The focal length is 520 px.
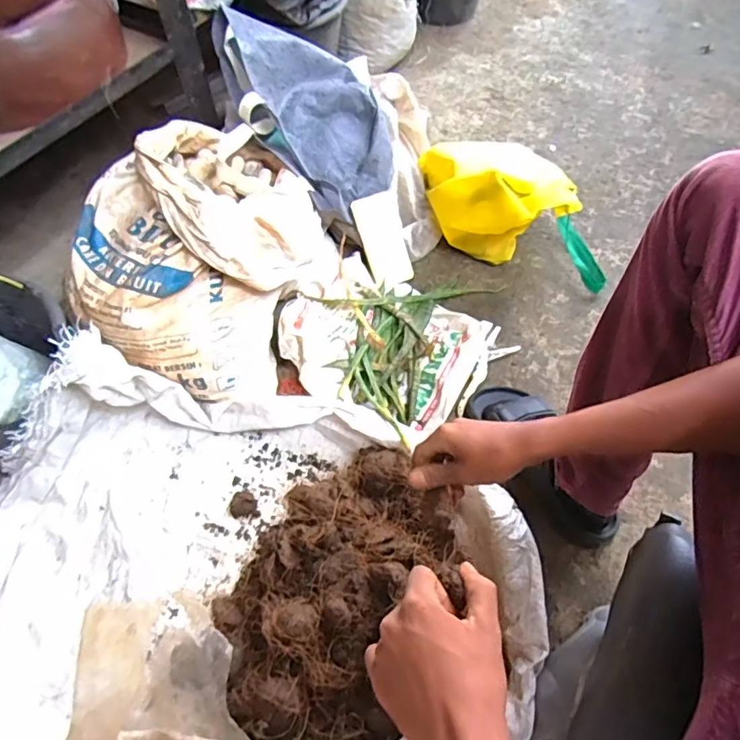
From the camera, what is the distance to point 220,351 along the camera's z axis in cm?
77.0

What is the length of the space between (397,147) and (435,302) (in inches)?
13.19

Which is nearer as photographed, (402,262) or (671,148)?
(402,262)

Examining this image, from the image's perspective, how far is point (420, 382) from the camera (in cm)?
85.3

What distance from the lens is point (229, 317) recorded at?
2.510ft

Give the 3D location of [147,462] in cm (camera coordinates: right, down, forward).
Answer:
(-34.5, 14.3, 80.6)

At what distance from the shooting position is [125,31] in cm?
84.0

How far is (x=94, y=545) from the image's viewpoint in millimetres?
739

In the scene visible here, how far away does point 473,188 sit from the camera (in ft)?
2.803

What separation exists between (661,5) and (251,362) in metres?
1.532

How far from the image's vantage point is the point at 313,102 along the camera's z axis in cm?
91.6

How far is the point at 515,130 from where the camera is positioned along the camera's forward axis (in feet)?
3.932

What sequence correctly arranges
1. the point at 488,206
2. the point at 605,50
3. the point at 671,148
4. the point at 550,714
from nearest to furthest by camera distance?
the point at 550,714 < the point at 488,206 < the point at 671,148 < the point at 605,50

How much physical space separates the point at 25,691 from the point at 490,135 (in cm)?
129.7

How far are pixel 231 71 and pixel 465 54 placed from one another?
2.371ft

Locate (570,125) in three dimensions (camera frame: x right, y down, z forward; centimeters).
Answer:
(45.9, -56.0, 119.1)

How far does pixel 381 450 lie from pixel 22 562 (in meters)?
0.531

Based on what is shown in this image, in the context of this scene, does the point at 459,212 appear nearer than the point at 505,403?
No

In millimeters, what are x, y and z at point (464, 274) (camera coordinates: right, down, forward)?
(181, -183, 996)

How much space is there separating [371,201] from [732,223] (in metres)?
0.630

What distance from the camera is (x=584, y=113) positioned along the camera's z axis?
1.221m

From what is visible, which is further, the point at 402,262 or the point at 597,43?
the point at 597,43

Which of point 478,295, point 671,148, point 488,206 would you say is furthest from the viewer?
point 671,148
